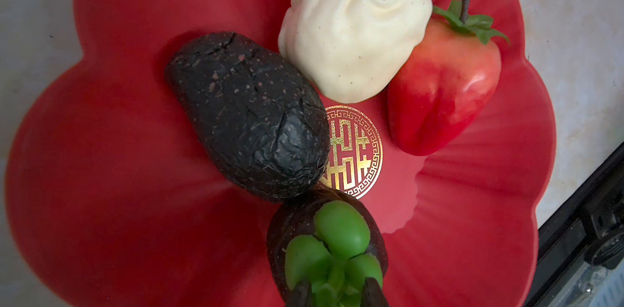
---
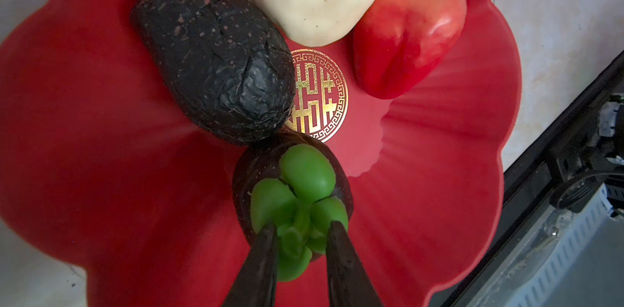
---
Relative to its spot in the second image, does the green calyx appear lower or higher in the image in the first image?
Lower

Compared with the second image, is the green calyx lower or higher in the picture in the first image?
Lower

